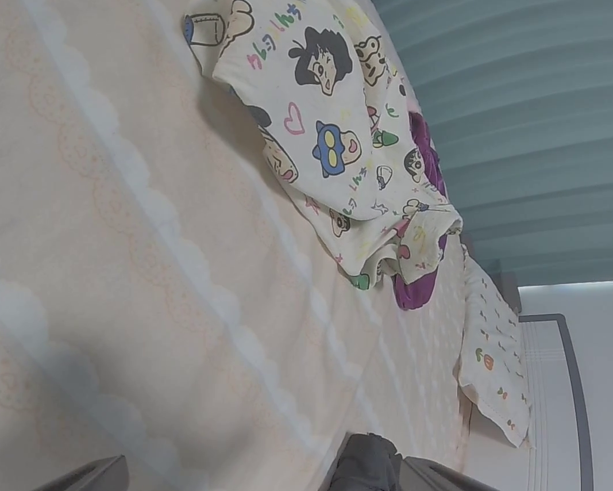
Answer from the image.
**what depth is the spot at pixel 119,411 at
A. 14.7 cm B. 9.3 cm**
B. 9.3 cm

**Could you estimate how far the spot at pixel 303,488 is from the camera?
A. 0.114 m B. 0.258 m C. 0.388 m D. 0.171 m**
D. 0.171 m

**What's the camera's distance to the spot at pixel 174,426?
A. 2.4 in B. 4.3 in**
B. 4.3 in

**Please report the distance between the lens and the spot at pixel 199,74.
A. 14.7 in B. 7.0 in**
B. 7.0 in

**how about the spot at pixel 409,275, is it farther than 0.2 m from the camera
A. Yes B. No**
A. Yes

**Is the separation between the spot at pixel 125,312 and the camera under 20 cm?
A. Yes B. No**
A. Yes

